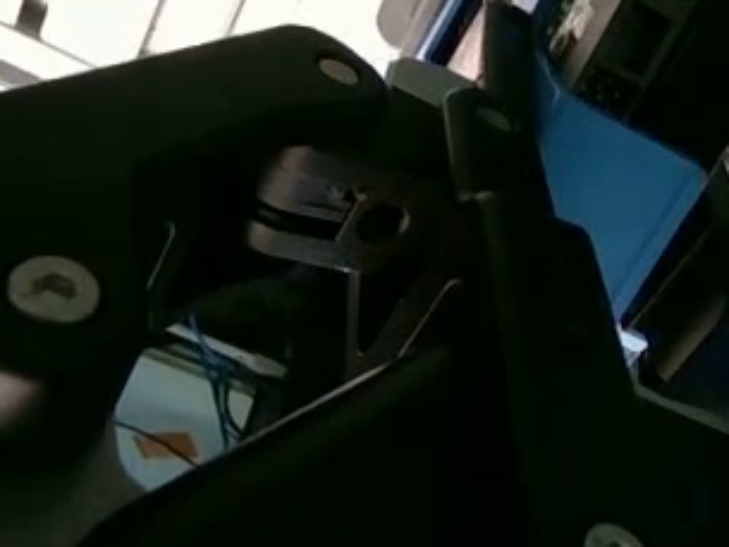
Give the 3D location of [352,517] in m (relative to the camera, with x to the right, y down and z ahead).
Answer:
(-0.001, 0.017, 0.071)

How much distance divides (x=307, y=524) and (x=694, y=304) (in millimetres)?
76

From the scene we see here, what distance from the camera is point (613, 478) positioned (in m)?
0.073

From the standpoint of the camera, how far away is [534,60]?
0.141 meters

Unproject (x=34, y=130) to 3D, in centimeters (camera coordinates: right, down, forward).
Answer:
(-2.9, -1.3, 8.8)

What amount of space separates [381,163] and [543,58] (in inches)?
1.75

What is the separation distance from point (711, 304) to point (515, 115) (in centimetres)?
3.6

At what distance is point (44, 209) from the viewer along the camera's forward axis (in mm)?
81

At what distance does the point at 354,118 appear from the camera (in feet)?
0.357

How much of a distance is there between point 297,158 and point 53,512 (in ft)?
0.150

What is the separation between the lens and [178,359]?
54.82 inches

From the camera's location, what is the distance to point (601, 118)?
0.406 ft

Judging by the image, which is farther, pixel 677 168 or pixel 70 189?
pixel 677 168

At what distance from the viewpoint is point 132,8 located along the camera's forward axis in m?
0.319

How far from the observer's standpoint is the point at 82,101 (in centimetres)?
9.3

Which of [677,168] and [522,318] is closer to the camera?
[522,318]

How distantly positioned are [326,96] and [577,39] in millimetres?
45

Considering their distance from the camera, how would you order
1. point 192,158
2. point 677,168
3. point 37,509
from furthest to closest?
point 677,168, point 192,158, point 37,509

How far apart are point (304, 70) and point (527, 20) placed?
0.199ft

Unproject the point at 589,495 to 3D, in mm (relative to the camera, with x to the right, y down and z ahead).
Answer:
(17, 16, 70)

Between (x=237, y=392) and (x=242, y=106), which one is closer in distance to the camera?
(x=242, y=106)

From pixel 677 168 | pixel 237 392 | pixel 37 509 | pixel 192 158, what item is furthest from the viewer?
pixel 237 392

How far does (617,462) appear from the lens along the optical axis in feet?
0.243
